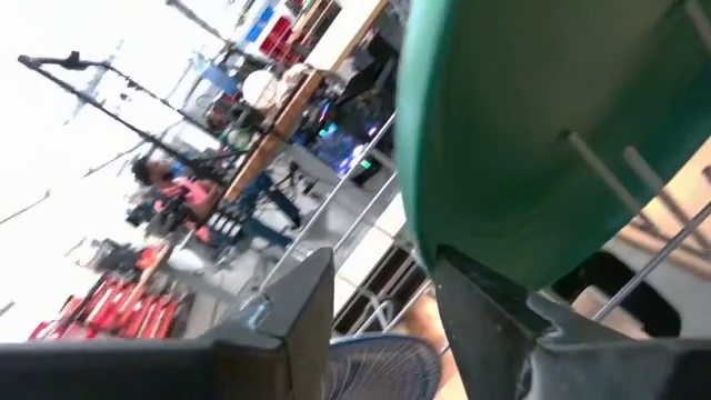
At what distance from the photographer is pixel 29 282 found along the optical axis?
395.9 cm

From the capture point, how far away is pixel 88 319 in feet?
13.330

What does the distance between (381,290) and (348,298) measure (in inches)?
2.51

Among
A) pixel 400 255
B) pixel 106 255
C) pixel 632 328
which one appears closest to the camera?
pixel 632 328

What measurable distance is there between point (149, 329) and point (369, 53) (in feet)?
13.384

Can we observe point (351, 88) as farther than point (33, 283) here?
No

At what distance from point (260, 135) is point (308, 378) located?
201.8 cm

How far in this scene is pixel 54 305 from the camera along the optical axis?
4016 mm

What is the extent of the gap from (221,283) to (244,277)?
0.232 metres

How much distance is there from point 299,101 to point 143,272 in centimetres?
242.5

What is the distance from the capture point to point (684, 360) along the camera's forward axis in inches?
1.36

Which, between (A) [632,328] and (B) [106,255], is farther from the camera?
(B) [106,255]

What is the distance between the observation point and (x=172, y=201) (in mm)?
2033

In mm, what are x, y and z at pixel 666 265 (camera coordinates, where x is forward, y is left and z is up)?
(221, -193, -42)

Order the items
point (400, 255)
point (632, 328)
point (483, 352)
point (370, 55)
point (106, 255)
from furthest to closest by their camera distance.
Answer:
point (106, 255) > point (370, 55) > point (400, 255) > point (632, 328) > point (483, 352)

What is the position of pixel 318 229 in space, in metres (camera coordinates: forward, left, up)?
(3.136, 0.318, -0.273)

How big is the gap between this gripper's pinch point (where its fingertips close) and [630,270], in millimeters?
212

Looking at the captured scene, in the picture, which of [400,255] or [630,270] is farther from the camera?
[400,255]

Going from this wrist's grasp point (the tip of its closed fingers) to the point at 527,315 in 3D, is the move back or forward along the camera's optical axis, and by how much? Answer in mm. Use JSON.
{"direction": "back", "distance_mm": 46}

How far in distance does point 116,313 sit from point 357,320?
4.826m

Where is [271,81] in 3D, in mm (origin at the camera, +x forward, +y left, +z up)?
(2235, 517, 721)

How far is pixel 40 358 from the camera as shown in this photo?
3.3 centimetres

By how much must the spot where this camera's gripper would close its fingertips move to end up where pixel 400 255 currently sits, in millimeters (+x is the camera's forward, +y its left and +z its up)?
(335, -45, -52)

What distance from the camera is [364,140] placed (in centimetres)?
270.2

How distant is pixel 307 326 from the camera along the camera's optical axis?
0.062 meters

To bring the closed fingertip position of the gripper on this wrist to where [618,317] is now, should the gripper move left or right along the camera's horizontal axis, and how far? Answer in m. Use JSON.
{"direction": "right", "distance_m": 0.154}

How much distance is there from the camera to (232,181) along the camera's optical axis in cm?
203.4
